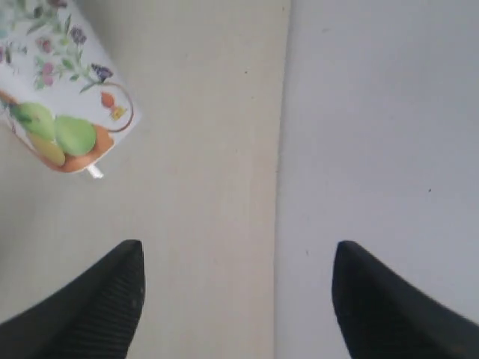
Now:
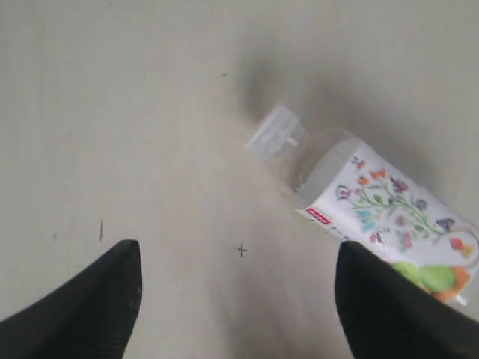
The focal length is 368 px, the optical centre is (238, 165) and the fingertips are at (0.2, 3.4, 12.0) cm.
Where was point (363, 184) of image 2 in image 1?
out of view
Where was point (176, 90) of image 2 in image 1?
out of view
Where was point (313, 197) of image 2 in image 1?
out of view
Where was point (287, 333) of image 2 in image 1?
out of view
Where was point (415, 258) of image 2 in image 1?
[52, 103]
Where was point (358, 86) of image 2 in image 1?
out of view
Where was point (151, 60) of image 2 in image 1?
out of view
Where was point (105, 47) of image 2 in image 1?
out of view
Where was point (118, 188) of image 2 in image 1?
out of view
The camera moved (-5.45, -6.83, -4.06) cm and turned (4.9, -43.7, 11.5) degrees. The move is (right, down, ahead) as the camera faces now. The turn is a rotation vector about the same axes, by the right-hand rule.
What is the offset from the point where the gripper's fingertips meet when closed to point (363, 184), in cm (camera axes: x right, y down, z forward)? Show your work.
Match in image 1: out of view, so can't triangulate
Depth by eye ≈ 23.1 cm
Right of the camera = (x - centre x) * depth / focal length = (363 - 238) * 23.1 / 368 = 7.8 cm
Down from the camera = (y - centre y) * depth / focal length = (184 - 165) * 23.1 / 368 = 1.2 cm
Offset = (right, down, depth) - fingertips = (7.8, 1.2, 23.1) - (0.2, 3.4, 12.0) = (7.6, -2.2, 11.1) cm
Between the fingers? no
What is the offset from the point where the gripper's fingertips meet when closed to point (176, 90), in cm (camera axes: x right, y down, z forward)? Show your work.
Match in image 1: out of view, so can't triangulate
Depth by eye ≈ 28.1 cm
Right of the camera = (x - centre x) * depth / focal length = (176 - 238) * 28.1 / 368 = -4.7 cm
Down from the camera = (y - centre y) * depth / focal length = (90 - 165) * 28.1 / 368 = -5.7 cm
Offset = (right, down, depth) - fingertips = (-4.7, -5.7, 28.1) - (0.2, 3.4, 12.0) = (-4.9, -9.1, 16.1) cm
Between the fingers? no
